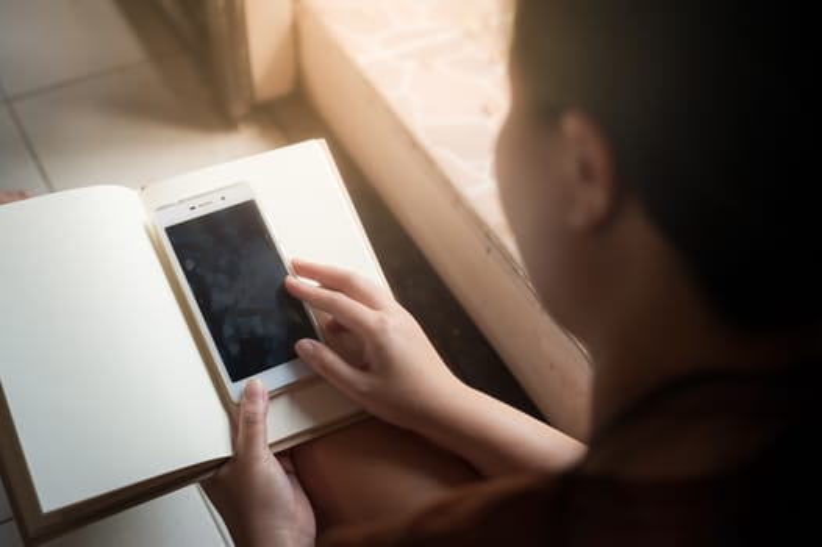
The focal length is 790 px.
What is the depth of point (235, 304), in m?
0.643
